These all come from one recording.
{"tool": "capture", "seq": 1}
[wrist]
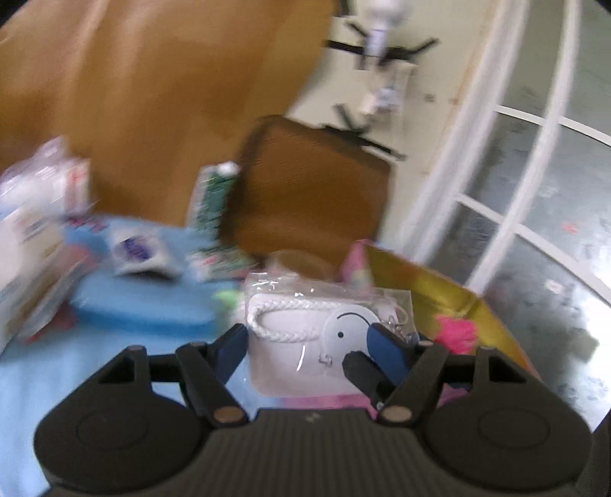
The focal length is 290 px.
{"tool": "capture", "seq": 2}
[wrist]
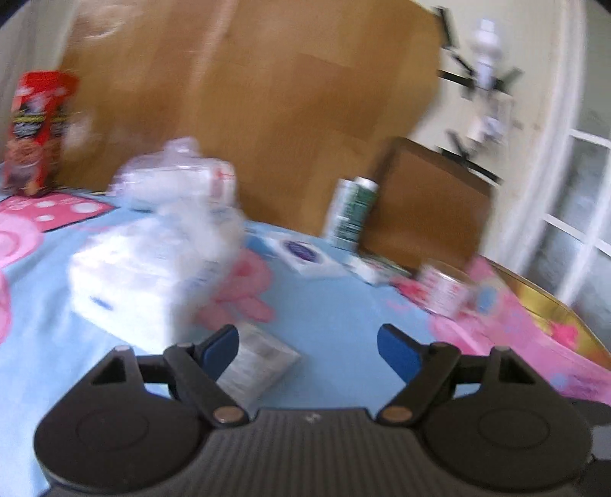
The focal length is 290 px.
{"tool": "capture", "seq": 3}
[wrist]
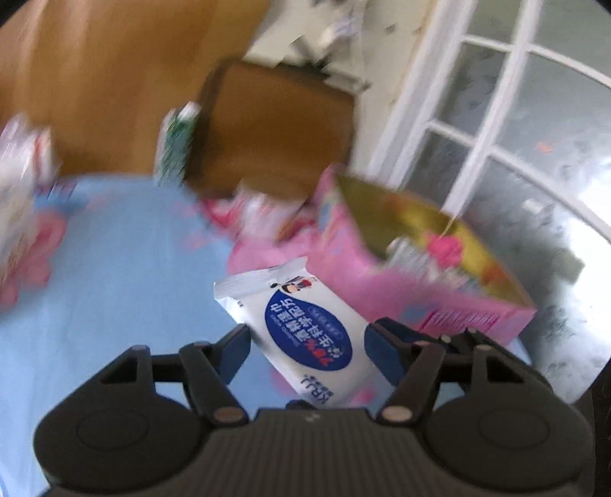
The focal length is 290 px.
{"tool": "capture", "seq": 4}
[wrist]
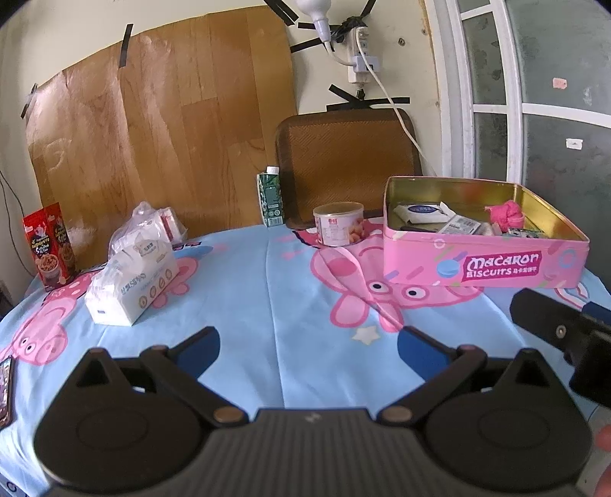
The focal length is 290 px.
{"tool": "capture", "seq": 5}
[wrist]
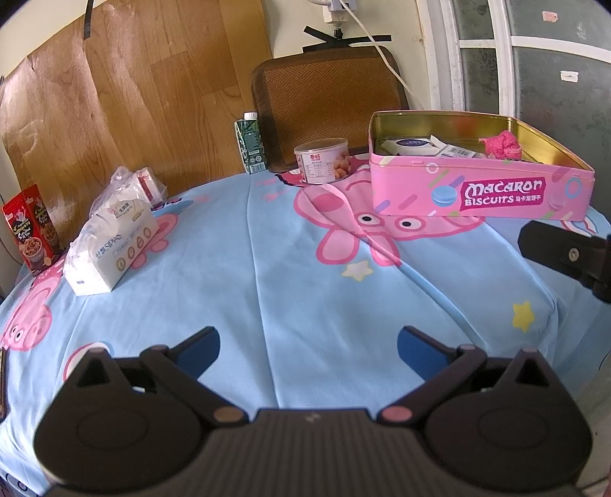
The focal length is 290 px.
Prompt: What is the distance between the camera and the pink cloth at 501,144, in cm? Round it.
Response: Roughly 35 centimetres.

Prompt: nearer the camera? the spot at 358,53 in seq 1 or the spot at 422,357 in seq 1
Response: The spot at 422,357 in seq 1.

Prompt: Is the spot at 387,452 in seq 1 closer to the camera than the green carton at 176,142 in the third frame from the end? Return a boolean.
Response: True

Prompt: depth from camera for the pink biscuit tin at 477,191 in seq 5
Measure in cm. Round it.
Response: Roughly 25 centimetres.

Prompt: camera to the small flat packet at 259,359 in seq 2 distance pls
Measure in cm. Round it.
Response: Roughly 17 centimetres.

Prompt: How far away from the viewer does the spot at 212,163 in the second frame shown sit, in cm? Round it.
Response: Roughly 38 centimetres.

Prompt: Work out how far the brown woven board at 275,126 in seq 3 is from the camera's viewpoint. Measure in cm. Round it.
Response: Roughly 49 centimetres.

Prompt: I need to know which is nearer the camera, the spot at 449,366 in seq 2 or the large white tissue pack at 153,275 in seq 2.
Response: The spot at 449,366 in seq 2.

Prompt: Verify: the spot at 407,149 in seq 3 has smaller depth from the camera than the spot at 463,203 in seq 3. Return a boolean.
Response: False

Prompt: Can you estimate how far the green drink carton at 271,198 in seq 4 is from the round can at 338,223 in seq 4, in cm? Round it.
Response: Roughly 22 centimetres.

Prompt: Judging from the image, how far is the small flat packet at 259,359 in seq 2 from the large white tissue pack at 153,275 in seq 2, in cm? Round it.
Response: Roughly 9 centimetres.

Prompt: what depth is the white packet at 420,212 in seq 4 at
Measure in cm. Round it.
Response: Roughly 49 centimetres.

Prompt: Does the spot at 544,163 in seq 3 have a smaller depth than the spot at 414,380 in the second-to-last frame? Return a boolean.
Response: False

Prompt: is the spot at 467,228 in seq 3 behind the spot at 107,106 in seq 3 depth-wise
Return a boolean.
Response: True

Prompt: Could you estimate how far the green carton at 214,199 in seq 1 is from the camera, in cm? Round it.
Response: Roughly 43 centimetres.

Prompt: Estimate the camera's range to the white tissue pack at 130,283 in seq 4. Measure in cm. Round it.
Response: Roughly 31 centimetres.

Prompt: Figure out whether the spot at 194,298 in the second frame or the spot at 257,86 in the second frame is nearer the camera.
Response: The spot at 194,298 in the second frame.

